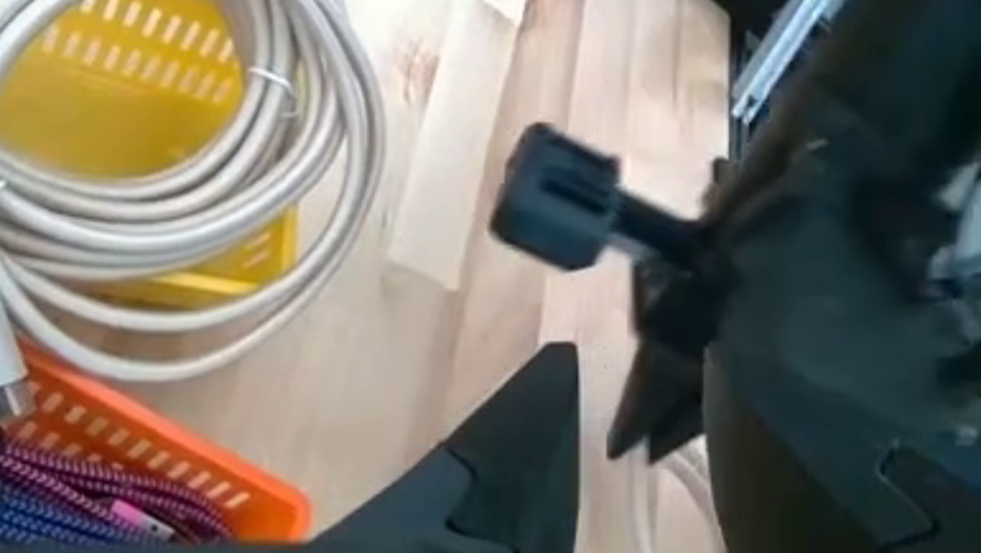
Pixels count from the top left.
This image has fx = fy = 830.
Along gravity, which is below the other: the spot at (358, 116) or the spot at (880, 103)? The spot at (358, 116).
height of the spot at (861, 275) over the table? 22.3 cm.
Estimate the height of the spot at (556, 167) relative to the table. 16.2 cm.
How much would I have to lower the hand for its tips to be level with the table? 24.8 cm.
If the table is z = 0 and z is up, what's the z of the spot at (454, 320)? 0.0 cm.
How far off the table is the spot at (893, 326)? 22.4 cm.
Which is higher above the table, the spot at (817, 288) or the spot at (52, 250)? The spot at (817, 288).
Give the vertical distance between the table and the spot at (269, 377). 0.0 cm.
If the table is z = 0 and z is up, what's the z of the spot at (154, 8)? 5.1 cm.
